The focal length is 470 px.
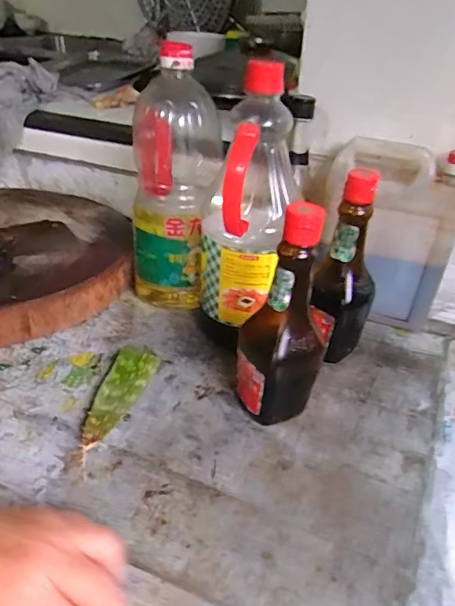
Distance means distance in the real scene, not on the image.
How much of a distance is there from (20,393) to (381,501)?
35.1 centimetres

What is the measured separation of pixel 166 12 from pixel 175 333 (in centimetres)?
134.2

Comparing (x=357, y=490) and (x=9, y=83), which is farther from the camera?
(x=9, y=83)

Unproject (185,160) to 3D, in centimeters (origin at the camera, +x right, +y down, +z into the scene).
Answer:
(-5.8, -19.7, 66.4)

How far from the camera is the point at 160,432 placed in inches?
16.94

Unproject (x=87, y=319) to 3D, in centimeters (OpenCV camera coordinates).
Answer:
(-16.9, 2.1, 57.3)

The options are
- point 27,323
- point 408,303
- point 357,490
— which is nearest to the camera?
point 357,490

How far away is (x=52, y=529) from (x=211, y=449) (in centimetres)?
16.1

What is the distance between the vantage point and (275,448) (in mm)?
425

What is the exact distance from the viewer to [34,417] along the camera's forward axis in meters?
0.436

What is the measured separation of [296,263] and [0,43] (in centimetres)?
155.8

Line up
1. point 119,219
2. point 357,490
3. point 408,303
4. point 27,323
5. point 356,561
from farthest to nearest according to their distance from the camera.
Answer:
point 119,219 > point 408,303 > point 27,323 > point 357,490 > point 356,561

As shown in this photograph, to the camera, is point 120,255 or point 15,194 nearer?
point 120,255

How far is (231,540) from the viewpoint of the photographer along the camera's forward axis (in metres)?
0.343

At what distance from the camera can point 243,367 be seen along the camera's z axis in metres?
0.429

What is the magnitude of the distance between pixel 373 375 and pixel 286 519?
8.42 inches

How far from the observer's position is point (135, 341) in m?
0.547

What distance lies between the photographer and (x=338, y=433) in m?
0.445

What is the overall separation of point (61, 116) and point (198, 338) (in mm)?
454

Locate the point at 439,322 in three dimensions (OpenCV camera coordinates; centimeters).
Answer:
(29.6, 2.8, 64.2)

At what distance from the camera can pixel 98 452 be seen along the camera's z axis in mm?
406

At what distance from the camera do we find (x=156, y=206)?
0.535 m

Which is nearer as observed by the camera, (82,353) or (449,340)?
(82,353)
